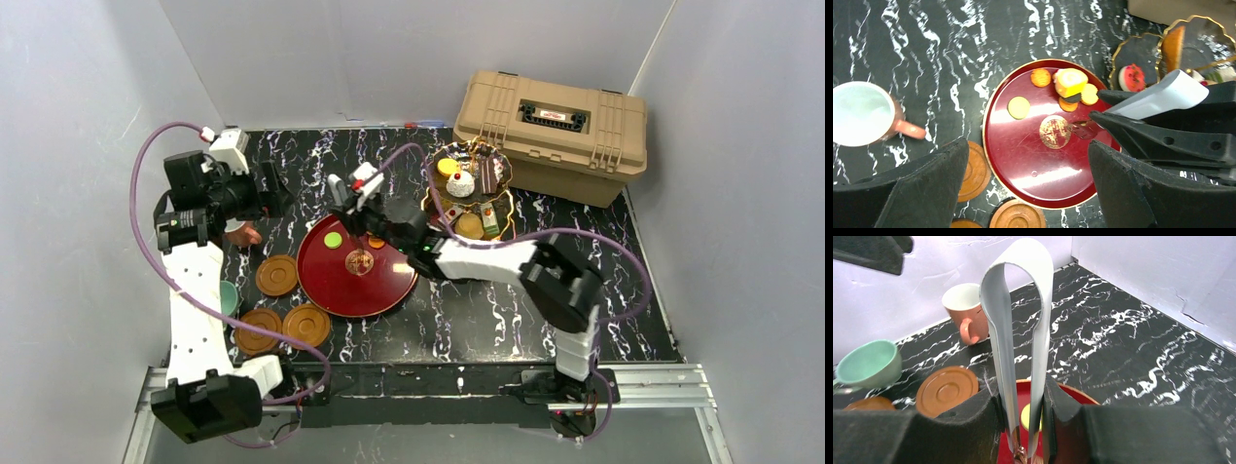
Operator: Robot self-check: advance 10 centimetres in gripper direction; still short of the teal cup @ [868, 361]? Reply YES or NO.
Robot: YES.
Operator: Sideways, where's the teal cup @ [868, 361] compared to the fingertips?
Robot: 30 centimetres left.
